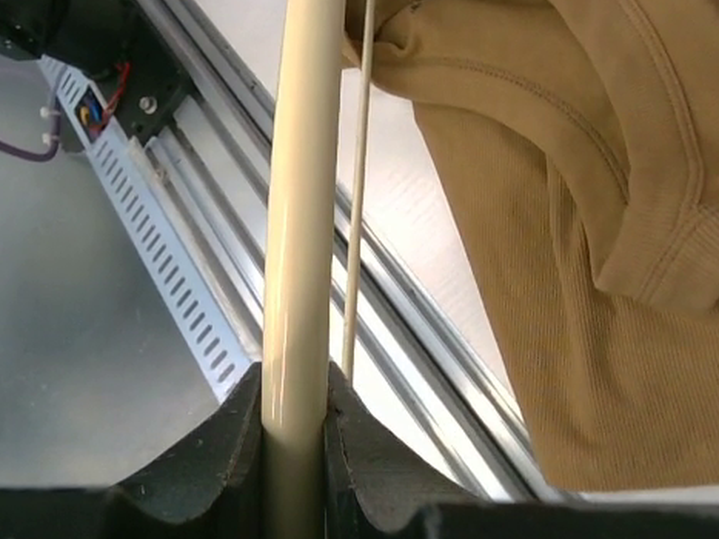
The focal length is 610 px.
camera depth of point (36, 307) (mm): 521
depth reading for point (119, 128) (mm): 478
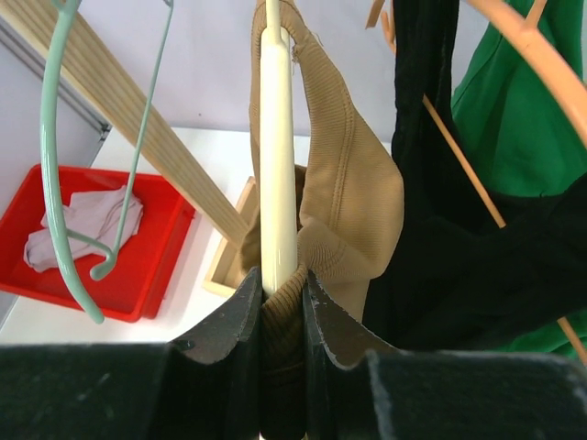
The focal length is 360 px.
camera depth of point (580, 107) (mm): 146
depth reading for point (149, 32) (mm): 652
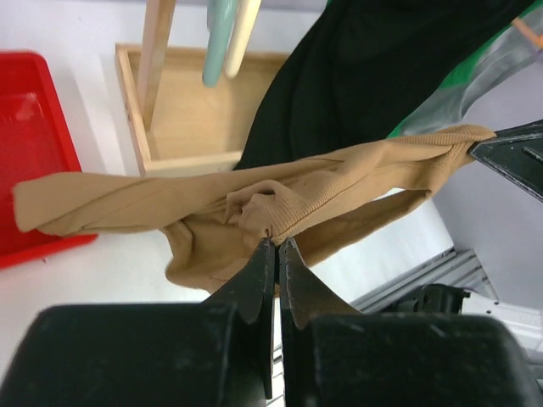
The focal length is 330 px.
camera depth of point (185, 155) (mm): 591
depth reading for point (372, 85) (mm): 536
